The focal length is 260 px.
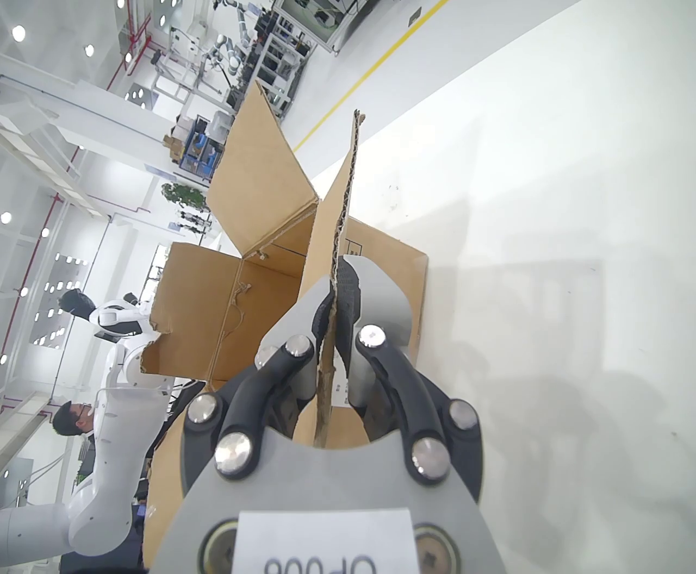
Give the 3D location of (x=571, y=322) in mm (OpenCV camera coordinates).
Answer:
(180, 33, 186)

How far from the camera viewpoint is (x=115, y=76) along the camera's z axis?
5210mm

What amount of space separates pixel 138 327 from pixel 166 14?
21.992 feet

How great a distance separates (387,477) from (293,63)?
589.1cm

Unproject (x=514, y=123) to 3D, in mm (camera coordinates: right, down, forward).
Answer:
(196, -169, 265)

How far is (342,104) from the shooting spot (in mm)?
2426

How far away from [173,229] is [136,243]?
934mm

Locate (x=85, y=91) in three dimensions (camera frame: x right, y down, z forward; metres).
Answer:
(-4.526, -3.448, 4.374)

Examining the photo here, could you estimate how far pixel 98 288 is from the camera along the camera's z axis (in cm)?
604.4

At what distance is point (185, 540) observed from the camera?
4.5cm

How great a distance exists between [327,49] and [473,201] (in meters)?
3.785

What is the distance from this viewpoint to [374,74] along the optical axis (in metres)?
2.030

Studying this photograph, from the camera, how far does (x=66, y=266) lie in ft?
19.091

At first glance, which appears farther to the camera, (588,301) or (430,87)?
(430,87)

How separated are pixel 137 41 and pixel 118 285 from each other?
17.955ft

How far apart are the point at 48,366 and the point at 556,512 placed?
327.88 inches

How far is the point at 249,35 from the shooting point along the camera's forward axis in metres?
4.323

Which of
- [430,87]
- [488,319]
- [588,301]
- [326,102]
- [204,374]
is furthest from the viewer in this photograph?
[326,102]

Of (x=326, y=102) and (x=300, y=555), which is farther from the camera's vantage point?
(x=326, y=102)

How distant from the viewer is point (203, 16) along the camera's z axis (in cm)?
440.0

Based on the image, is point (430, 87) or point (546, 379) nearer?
point (546, 379)

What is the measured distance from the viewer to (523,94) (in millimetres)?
261

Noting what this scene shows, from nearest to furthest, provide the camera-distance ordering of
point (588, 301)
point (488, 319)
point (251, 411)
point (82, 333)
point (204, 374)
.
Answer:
1. point (251, 411)
2. point (588, 301)
3. point (488, 319)
4. point (204, 374)
5. point (82, 333)
